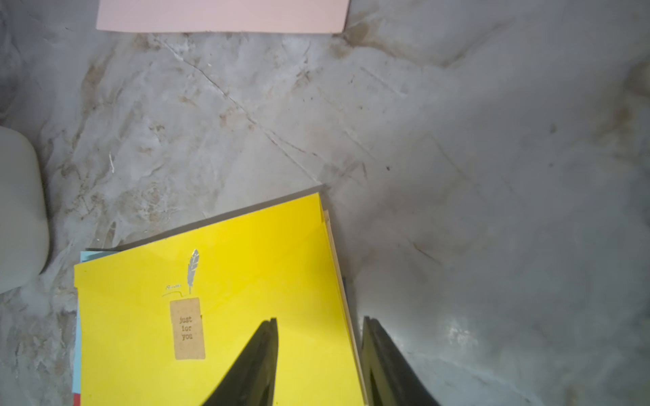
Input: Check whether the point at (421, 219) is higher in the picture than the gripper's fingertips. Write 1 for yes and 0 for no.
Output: 1
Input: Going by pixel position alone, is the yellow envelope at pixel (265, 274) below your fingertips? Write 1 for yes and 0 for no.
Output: 0
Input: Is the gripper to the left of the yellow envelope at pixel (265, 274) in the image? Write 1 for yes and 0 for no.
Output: 0
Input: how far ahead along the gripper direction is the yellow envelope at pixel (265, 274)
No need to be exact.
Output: 4 cm
